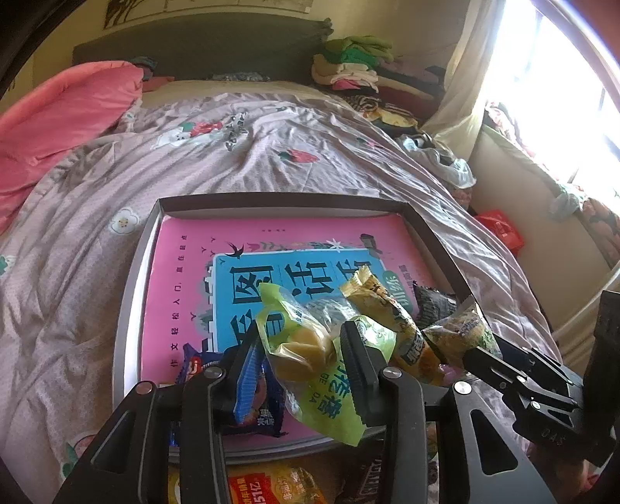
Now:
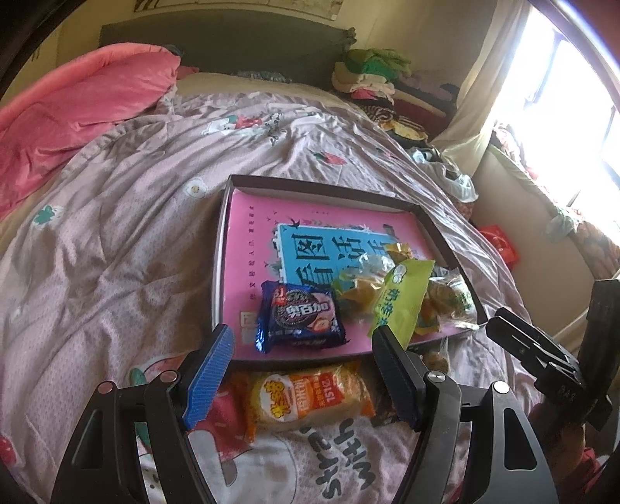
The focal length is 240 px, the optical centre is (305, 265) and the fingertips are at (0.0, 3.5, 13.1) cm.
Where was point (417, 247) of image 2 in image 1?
[407, 261]
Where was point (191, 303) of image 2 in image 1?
[106, 375]
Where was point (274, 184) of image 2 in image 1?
[214, 202]
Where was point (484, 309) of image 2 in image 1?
[497, 330]
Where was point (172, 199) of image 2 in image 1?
[96, 240]
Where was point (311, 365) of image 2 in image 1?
[232, 465]
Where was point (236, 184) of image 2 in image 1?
[167, 209]
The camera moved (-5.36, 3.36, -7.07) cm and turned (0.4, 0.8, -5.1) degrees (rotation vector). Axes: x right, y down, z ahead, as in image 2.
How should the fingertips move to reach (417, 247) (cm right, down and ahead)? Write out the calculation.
Same point in image 1: (407, 261)
Lens distortion: too large to triangulate
Depth ≈ 32.6 cm
Right of the camera ≈ 16.5 cm
Down from the camera ≈ -2.7 cm
From the fingertips = (right, down, depth) - fingertips = (16.5, -2.7, 32.6) - (0.0, 3.5, 13.1) = (16.5, -6.2, 19.5) cm
Between the fingers? no
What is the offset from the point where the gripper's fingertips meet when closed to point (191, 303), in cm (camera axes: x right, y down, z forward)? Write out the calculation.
Same point in image 1: (106, 375)
Lens distortion: too large to triangulate
Depth ≈ 17.7 cm
Right of the camera ≈ -9.2 cm
Down from the camera ≈ 3.1 cm
From the fingertips = (right, down, depth) - fingertips = (-9.2, 3.1, 17.7) - (0.0, 3.5, 13.1) = (-9.2, -0.4, 4.6) cm
Between the fingers? no
